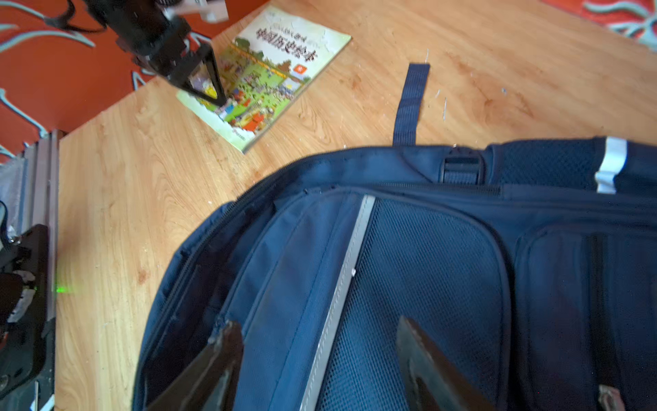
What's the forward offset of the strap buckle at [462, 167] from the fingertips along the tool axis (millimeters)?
127 mm.
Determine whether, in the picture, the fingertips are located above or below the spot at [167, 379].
Above.
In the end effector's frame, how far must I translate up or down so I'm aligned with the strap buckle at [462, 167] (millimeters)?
Up by 20 mm.
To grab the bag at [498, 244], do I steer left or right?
Right.
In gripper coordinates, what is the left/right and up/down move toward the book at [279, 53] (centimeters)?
Left by 6.3 cm and up by 11.7 cm.
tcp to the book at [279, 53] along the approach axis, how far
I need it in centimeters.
37.6 cm.
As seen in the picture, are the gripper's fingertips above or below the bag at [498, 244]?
Below.
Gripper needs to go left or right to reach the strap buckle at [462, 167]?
Right.
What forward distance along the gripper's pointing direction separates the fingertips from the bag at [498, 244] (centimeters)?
7.1 cm.
